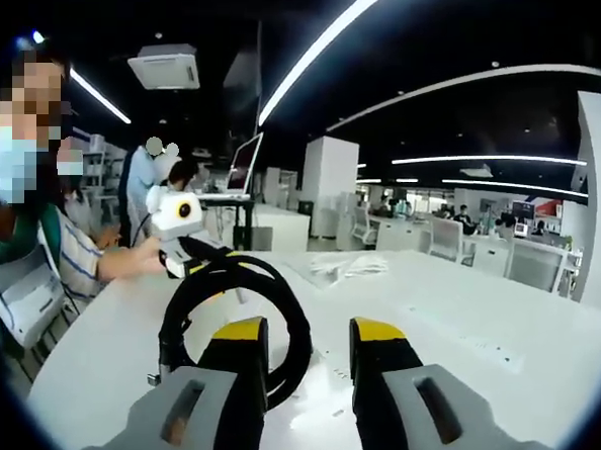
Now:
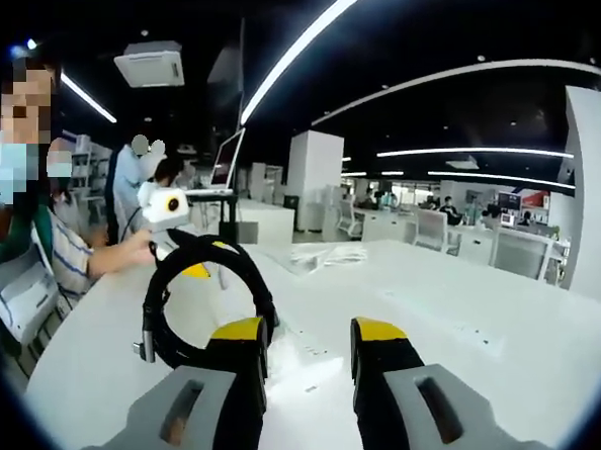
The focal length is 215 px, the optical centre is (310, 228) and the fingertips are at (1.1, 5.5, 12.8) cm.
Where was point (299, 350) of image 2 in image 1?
[327, 372]
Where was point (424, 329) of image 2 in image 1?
[446, 345]
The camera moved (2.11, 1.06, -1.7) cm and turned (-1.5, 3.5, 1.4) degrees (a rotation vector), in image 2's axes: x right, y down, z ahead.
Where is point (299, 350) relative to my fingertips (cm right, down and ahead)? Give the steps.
In image 1: (327, 372)
Lens distortion: too large to triangulate
Estimated depth ~ 23.4 cm
Right of the camera ~ -1.3 cm
Down from the camera ~ 15.1 cm
Offset = (right, down, depth) - fingertips = (-1.3, 15.1, 23.4) - (1.1, 5.5, 12.8) = (-2.4, 9.6, 10.6) cm
Would the fingertips close on that exact spot? no
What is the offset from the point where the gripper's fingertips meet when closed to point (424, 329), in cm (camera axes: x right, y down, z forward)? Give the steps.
In image 1: (446, 345)
Lens distortion: too large to triangulate
Estimated depth ~ 28.7 cm
Right of the camera ~ 18.7 cm
Down from the camera ~ 16.5 cm
Offset = (right, down, depth) - fingertips = (18.7, 16.5, 28.7) - (1.1, 5.5, 12.8) = (17.6, 11.0, 15.9) cm
Would the fingertips close on that exact spot? no
